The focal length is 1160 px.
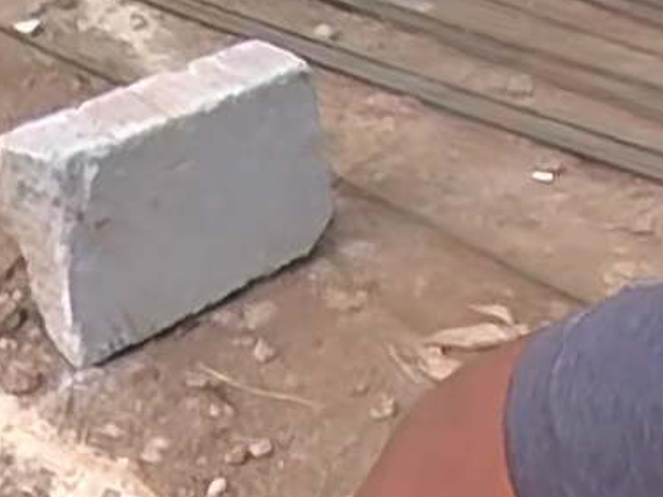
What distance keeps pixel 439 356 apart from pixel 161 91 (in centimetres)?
33.6

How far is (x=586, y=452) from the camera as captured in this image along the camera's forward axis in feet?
0.95

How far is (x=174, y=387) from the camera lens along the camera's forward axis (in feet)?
3.34

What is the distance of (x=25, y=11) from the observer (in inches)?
66.99

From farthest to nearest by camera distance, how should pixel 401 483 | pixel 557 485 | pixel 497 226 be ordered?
pixel 497 226 > pixel 401 483 > pixel 557 485

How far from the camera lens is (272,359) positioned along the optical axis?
104.0 cm

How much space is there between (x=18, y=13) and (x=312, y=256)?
747 mm

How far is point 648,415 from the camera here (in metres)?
0.28

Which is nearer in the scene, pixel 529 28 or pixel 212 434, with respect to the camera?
pixel 212 434

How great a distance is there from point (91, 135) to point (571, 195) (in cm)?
50.7

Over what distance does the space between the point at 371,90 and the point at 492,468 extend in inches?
45.20

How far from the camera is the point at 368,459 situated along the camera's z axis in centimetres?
94.0

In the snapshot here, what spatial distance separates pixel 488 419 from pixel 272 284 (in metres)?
0.80

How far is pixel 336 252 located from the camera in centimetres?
117.9

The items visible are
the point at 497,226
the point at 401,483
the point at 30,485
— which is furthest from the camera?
the point at 497,226

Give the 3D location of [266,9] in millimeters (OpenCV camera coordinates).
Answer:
(-88, -334, 1672)

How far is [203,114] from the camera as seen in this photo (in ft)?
3.33

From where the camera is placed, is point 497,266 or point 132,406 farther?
point 497,266

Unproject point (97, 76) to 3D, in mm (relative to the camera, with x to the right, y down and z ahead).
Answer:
(-292, -215, 1517)

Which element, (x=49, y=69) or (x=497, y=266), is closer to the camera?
(x=497, y=266)

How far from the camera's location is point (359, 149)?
137.9 centimetres

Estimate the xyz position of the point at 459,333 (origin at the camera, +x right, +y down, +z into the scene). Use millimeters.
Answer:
(115, 76, 1040)

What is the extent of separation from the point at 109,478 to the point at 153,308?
0.606 ft
